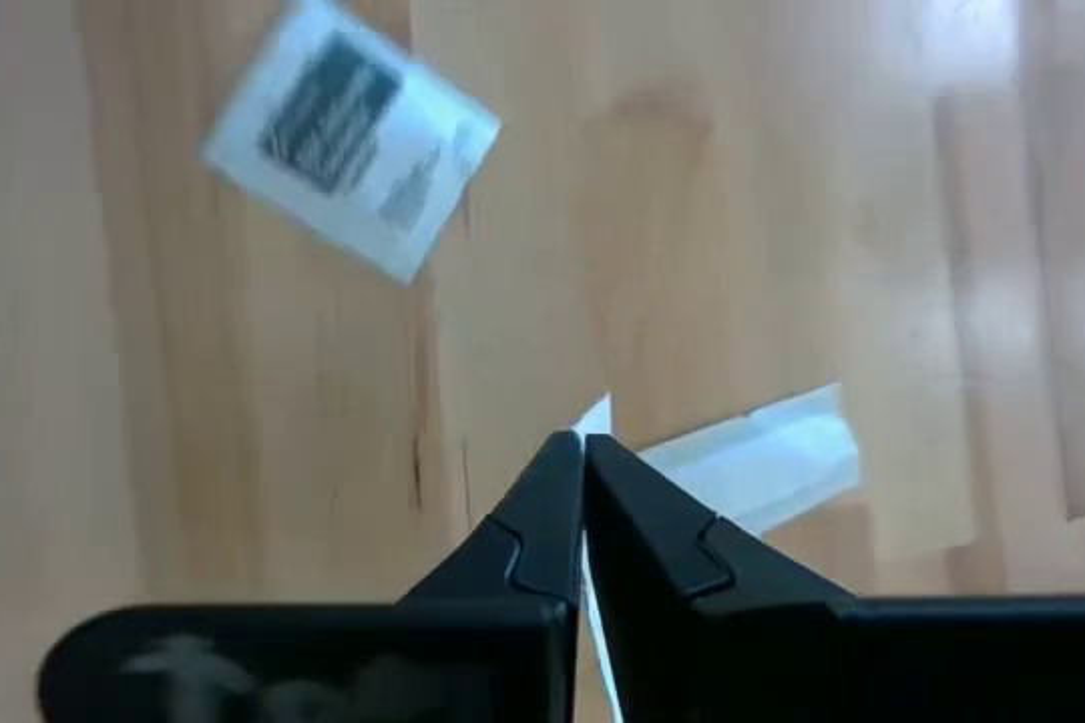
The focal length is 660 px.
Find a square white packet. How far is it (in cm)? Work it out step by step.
Location: (350, 139)
Edges: (249, 72), (456, 200)
Span in pixels = √((456 - 249)² + (200 - 72)²) = 243 px
Physical span ≈ 5.7 cm
Distance from the camera = focal length × physical span / span in pixels = 660 × 5.7 / 243 = 15.5 cm
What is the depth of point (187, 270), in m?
0.15
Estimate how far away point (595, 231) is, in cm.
18.2
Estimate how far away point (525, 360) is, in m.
0.17
